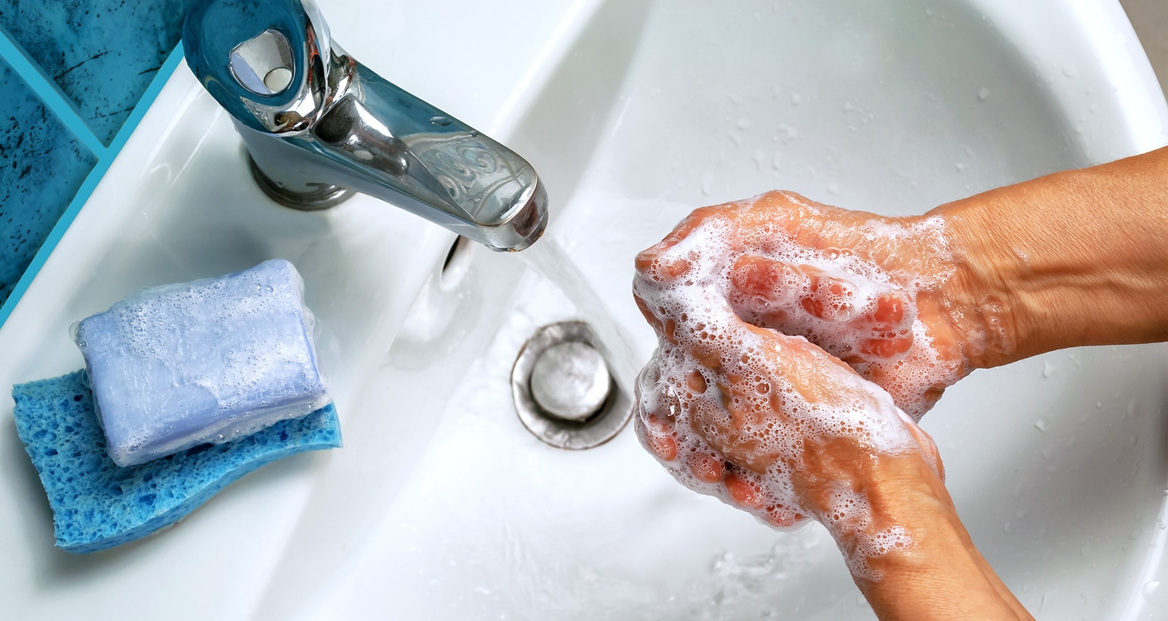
- If you measured the faucet base with a tape, what would you get along its longest side? Tell me briefly.
- around 1.6 inches
- Quick one: is the metal drain stopper at (568, 387) under 1 inch wide?
- nope
- Need the dark blue sponge at (145, 485)'s length. Tell me briefly.
- Around 4.3 inches, longest side.
- the depth at the faucet base? Tell me briefly.
- About 16.5 inches from the camera.
